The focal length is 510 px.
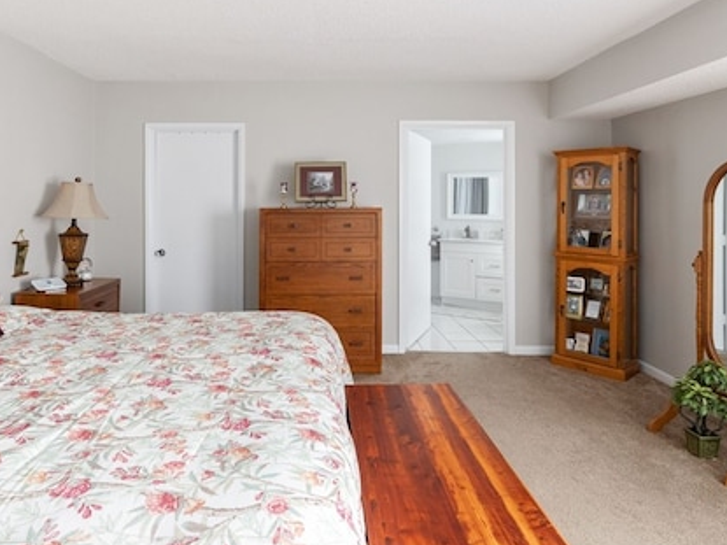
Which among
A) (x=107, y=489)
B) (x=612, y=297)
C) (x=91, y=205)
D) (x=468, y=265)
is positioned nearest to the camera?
(x=107, y=489)

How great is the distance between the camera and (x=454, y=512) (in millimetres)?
1565

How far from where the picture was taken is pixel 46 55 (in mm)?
3434

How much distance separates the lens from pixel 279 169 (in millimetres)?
4479

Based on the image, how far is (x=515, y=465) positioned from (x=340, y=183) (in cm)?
254

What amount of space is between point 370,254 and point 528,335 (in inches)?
69.0

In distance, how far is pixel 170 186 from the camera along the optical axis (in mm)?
4450

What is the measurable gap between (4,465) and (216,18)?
103 inches

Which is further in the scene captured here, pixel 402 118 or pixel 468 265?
pixel 468 265

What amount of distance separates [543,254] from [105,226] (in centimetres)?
397

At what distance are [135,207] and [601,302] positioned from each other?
4056 mm

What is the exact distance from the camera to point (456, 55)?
371 centimetres

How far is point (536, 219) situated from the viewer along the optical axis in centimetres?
479

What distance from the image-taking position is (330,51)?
11.6ft

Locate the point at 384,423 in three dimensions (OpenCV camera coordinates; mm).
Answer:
(73, 603, 2145)

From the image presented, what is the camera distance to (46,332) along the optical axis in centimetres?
230

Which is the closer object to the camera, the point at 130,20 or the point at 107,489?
the point at 107,489

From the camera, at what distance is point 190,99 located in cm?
432

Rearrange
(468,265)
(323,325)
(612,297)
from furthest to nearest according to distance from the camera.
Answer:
1. (468,265)
2. (612,297)
3. (323,325)

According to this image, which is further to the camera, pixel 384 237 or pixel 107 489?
pixel 384 237

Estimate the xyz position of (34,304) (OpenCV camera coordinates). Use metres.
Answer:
(-2.16, 0.21, 3.15)

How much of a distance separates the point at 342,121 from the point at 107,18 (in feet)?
7.11

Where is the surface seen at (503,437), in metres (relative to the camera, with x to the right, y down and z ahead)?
(0.79, 0.95, 3.17)
